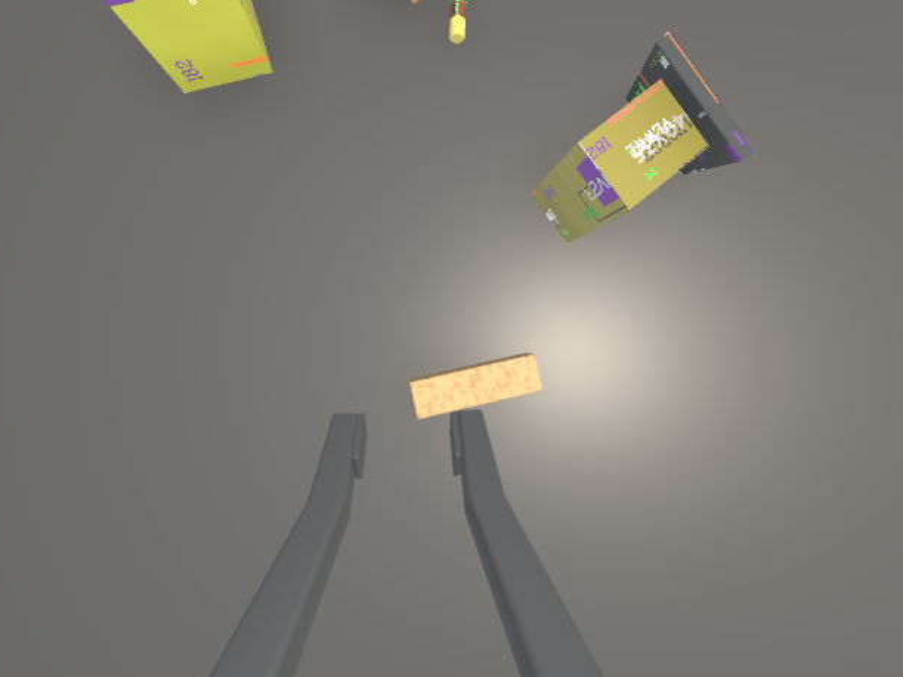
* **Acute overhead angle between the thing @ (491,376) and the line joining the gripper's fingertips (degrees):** 11°
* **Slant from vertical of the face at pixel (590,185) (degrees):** 0°
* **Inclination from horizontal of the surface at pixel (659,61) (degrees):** 61°
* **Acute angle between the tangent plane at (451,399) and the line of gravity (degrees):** 90°
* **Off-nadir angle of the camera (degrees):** 8°
